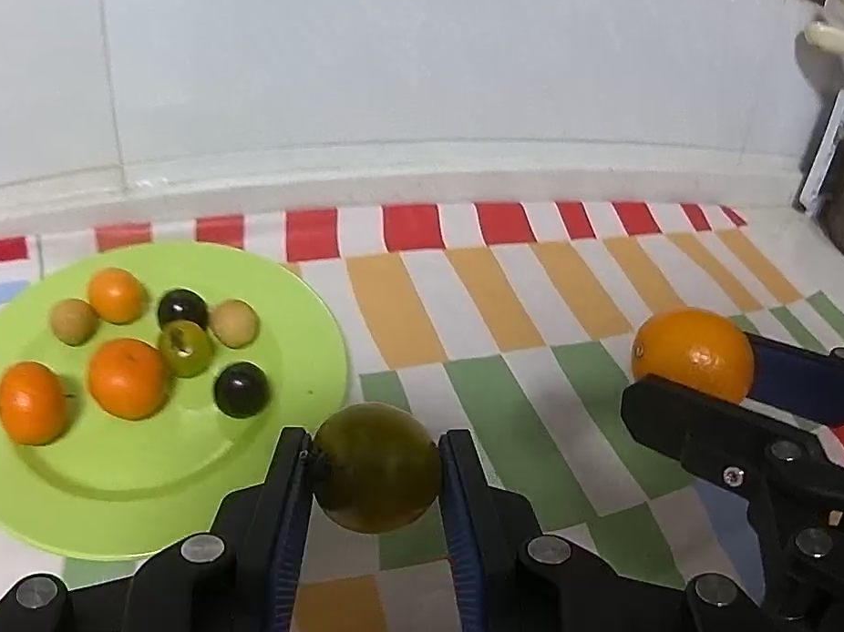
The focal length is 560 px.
Query: What's farther from the viewpoint: the green plate or the dark green round fruit?
[A] the dark green round fruit
[B] the green plate
Result: B
Query: How much distance lies between the dark green round fruit near (377, 466) and the green plate near (127, 487), point to point?
[A] 81 millimetres
[B] 18 millimetres
[C] 39 millimetres
[D] 172 millimetres
Result: D
Query: Tell me the width of the dark green round fruit in the real world.
[A] 13 millimetres
[B] 3 millimetres
[C] 6 millimetres
[D] 27 millimetres
Result: D
